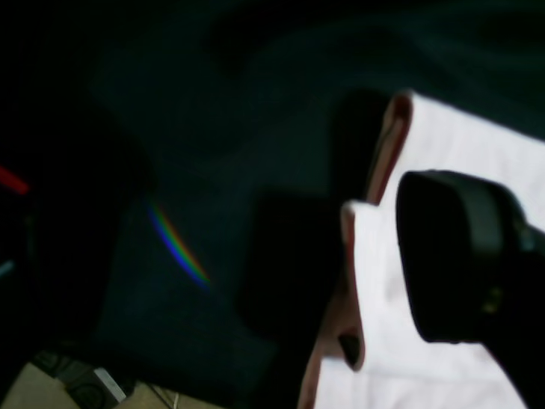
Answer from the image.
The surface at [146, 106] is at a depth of 173 millimeters.
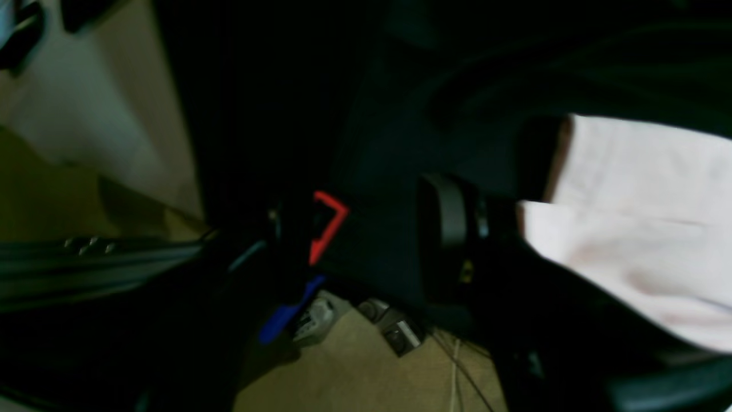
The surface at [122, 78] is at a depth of 323 millimeters.
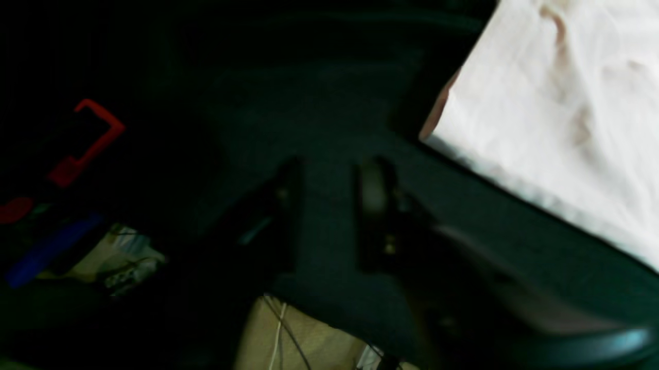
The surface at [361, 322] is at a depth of 181 millimeters.
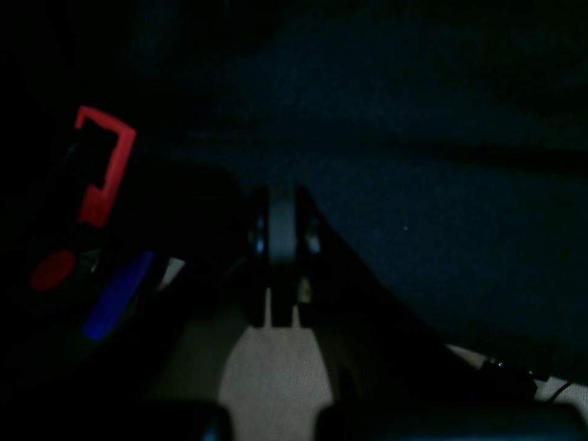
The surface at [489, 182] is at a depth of 117 millimeters.
